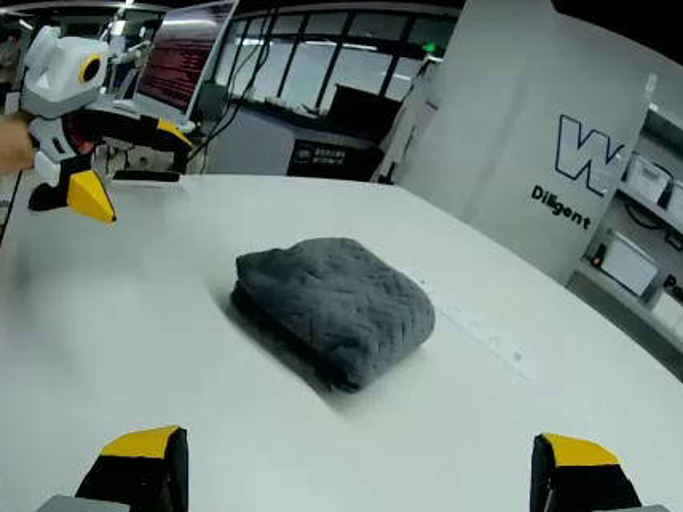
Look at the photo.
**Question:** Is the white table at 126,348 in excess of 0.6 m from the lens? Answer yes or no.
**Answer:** No

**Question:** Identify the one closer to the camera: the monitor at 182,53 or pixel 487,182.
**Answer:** The monitor at 182,53

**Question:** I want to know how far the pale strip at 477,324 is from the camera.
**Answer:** 0.49 m

